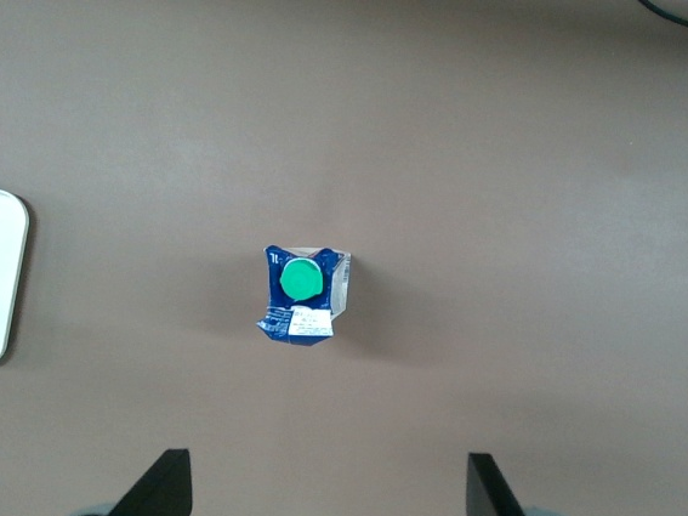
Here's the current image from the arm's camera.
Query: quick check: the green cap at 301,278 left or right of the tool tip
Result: left
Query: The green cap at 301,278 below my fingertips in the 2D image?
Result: no
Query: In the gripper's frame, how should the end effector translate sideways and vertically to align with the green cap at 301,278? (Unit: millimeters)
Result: left: 38, up: 46
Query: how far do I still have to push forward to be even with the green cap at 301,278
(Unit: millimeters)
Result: 220
